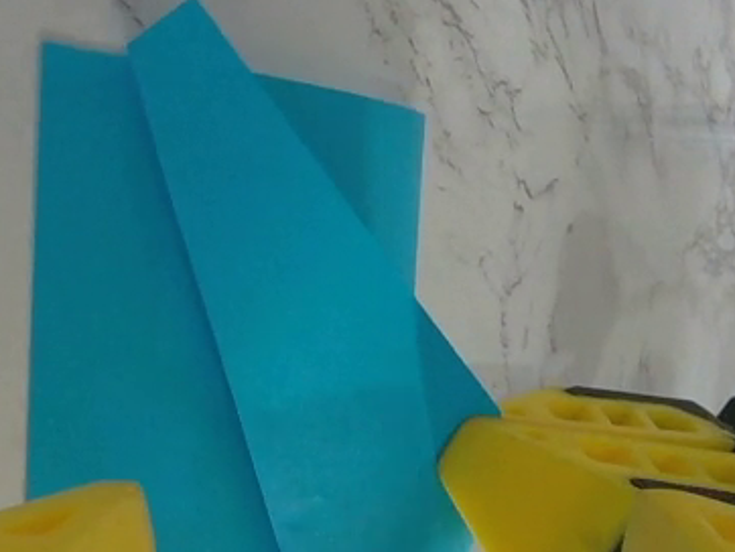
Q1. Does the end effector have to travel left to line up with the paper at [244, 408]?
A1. Yes

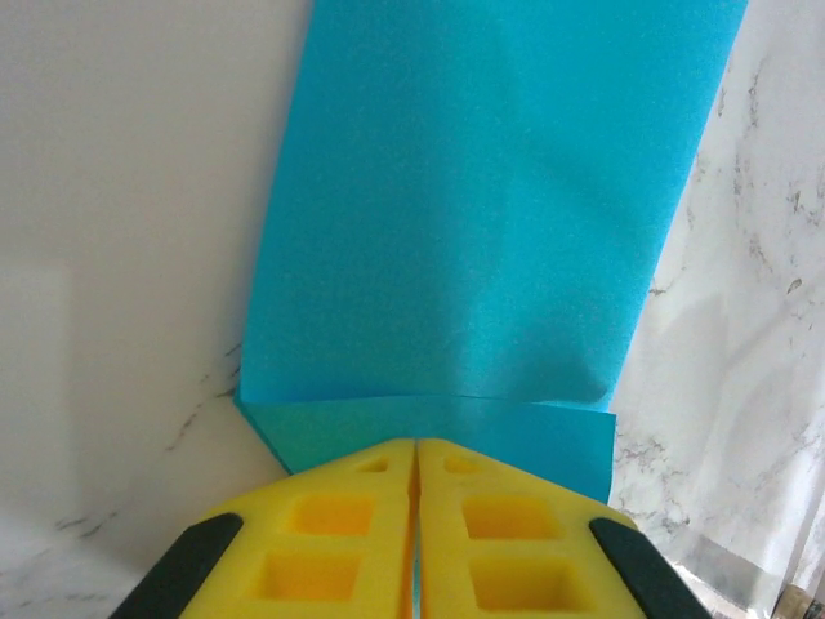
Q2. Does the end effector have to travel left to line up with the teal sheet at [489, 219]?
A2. No

